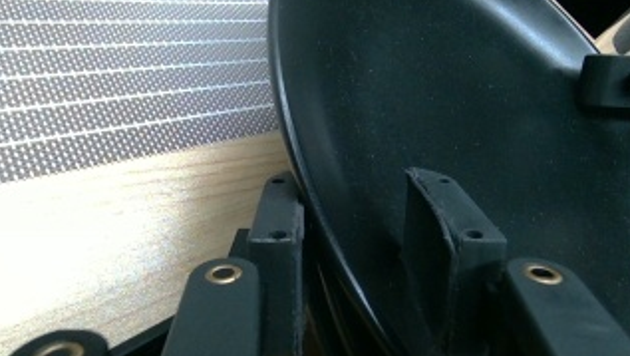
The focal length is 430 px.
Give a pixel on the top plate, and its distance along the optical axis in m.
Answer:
(489, 142), 0.179 m

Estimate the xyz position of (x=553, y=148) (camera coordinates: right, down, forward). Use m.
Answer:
(0.109, -0.014, 0.196)

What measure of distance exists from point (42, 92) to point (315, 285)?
0.110m

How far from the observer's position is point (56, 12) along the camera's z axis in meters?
0.157

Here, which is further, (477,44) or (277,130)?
(477,44)

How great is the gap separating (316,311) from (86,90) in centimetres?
11.0

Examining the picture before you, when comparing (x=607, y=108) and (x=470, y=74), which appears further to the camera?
(x=607, y=108)

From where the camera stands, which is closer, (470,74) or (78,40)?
(78,40)

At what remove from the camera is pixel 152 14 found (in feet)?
0.585

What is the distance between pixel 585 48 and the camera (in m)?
0.218

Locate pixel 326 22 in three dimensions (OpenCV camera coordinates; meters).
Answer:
(0.004, -0.051, 0.141)

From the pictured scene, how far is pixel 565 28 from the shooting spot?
0.215m

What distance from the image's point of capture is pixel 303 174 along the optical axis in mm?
93

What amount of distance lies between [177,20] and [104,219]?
0.099 metres

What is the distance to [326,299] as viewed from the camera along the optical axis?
0.088 m

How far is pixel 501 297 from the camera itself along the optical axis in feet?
0.227

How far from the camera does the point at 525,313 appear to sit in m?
0.062
